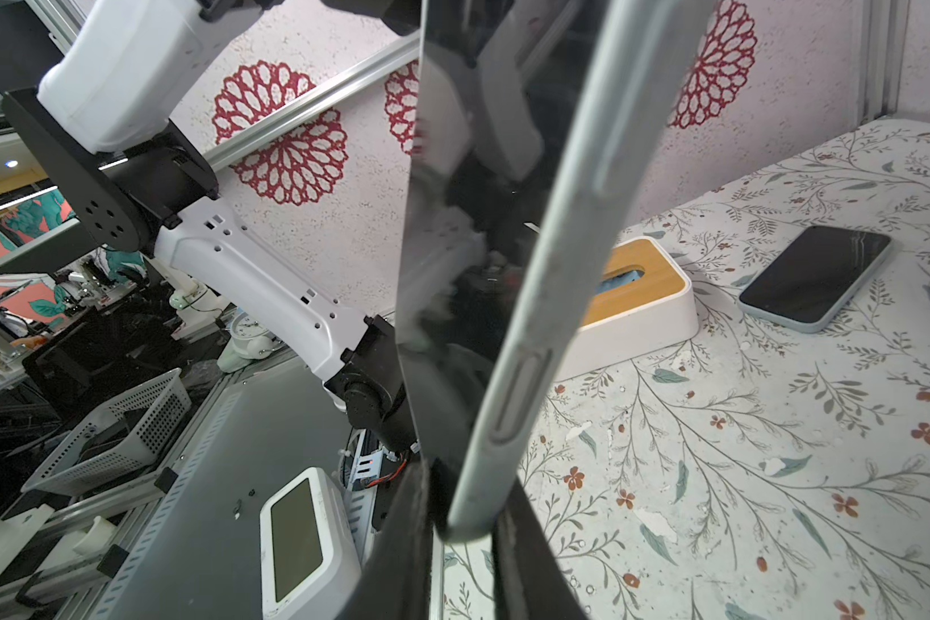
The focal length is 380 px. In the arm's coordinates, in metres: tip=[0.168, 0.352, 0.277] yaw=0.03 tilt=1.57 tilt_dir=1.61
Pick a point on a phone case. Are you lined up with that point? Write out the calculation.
Phone case: at (809, 327)
Where the gripper would land, going straight down: (465, 489)
Gap right in the picture ≈ 0.248 m
Gap up in the picture ≈ 0.242 m
Picture right, in the arm's axes = (cos(yaw), sin(yaw)) = (cos(0.03), sin(0.03)) = (1.000, 0.030)
Picture up, in the arm's axes = (-sin(yaw), cos(yaw)) = (-0.030, 1.000)
Move = gap right × picture right + gap up × picture up = 0.248 × (1.000, 0.030) + 0.242 × (-0.030, 1.000) = (0.241, 0.249) m
New position = tip + move = (0.168, 0.352) + (0.241, 0.249) = (0.409, 0.601) m
Length of the move = √(0.241² + 0.249²) = 0.347 m
Lined up (within 0.02 m)? 0.347 ≥ 0.02, so no
